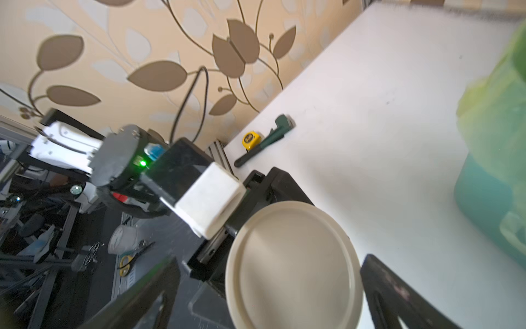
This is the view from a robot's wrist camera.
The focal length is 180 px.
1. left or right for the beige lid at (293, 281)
Right.
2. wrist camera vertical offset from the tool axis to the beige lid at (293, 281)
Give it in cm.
2.0 centimetres down.
